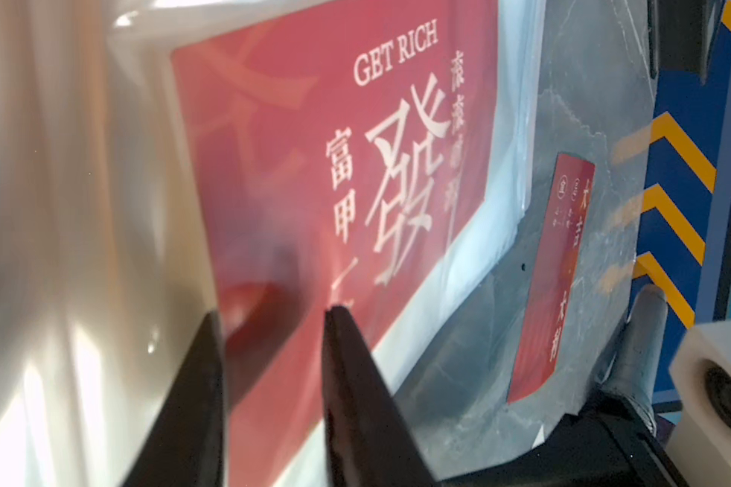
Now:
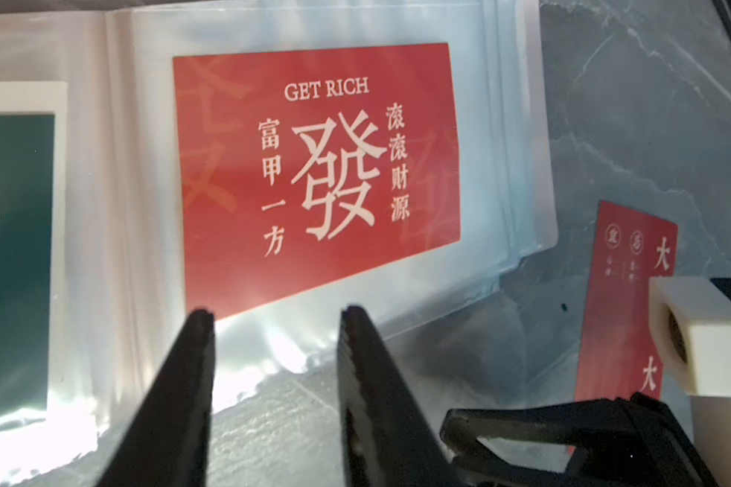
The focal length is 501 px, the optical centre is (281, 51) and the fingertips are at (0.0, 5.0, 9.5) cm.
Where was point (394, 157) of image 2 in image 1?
[455, 129]
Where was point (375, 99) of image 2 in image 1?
[443, 50]
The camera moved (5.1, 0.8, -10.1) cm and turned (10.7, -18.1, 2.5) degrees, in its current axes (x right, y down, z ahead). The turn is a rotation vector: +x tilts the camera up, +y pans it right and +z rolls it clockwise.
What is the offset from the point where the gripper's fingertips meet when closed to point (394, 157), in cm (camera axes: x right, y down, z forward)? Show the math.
Same point in image 1: (455, 129)
Lens distortion: small
With the camera's turn undone = (455, 129) rotated by (-10.7, 18.1, -2.5) degrees = (686, 242)
Shift in x = 686 - 394 = 292 px
Pixels from centre = 686 - 281 = 405 px
Depth = (focal length * move right - pixels from centre * move ahead) / shift = (501 * 5.1 - 405 * (-10.1)) / 292 = (2555.1 - (-4090.5)) / 292 = 6645.6 / 292 = 22.8 cm
Right of the camera ≈ 5.2 cm
Down from the camera ≈ 4.5 cm
Offset = (right, down, depth) - fingertips = (5.2, 4.5, 22.8) - (0.0, 5.0, 9.5) = (5.2, -0.5, 13.3) cm
Between the fingers? no
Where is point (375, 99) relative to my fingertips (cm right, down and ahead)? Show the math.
Same point in image 1: (443, 50)
Lens distortion: small
With the camera's turn undone = (443, 50) rotated by (-10.7, 18.1, -2.5) degrees = (653, 141)
Shift in x = 653 - 375 = 278 px
Pixels from centre = 653 - 281 = 372 px
Depth = (focal length * move right - pixels from centre * move ahead) / shift = (501 * 5.1 - 372 * (-10.1)) / 278 = (2555.1 - (-3757.2)) / 278 = 6312.3 / 278 = 22.7 cm
Right of the camera ≈ 4.3 cm
Down from the camera ≈ 2.0 cm
Offset = (right, down, depth) - fingertips = (4.3, 2.0, 22.7) - (0.0, 5.0, 9.5) = (4.3, -3.0, 13.2) cm
Between the fingers? no
